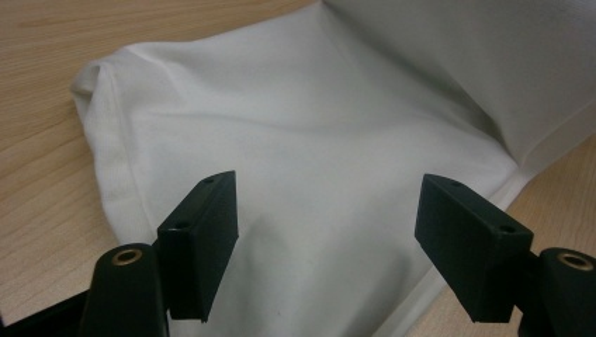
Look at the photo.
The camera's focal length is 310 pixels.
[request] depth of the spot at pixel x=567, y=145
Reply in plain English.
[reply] That's 16.6 cm.
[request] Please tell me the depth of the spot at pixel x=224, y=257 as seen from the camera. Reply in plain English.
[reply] It's roughly 8.1 cm from the lens.
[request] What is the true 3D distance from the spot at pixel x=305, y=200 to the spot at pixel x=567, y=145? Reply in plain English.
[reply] Roughly 15.0 cm.
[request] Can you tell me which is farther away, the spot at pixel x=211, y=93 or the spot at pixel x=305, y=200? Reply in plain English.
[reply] The spot at pixel x=211, y=93 sits farther back.
